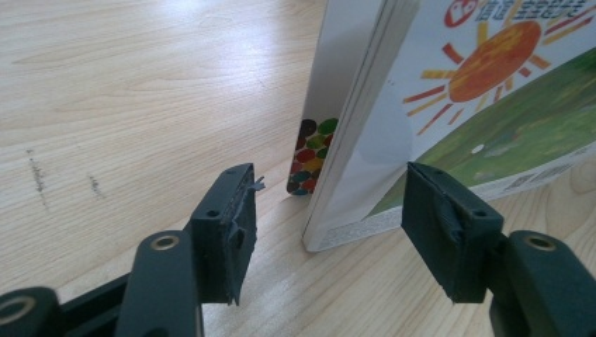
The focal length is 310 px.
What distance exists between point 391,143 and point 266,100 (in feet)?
0.460

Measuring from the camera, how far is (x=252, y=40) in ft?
0.832

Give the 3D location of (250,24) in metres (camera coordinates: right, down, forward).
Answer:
(-0.042, -0.127, 0.268)

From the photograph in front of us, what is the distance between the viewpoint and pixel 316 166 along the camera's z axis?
0.151 metres

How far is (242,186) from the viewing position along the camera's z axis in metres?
0.087

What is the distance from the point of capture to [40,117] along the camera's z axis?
172 mm

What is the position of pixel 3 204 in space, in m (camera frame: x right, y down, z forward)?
(-0.135, 0.016, 0.139)

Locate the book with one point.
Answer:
[450,113]

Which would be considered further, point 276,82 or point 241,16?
point 241,16

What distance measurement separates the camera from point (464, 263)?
0.231 feet

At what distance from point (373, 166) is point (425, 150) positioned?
0.061ft

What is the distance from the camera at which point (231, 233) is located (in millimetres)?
74

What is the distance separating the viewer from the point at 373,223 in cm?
14.9

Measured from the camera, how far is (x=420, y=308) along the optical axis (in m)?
0.141

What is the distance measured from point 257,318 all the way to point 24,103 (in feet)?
0.596

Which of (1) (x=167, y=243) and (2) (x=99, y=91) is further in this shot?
(2) (x=99, y=91)

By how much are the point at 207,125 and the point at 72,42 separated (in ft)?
0.412

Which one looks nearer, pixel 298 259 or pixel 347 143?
pixel 347 143
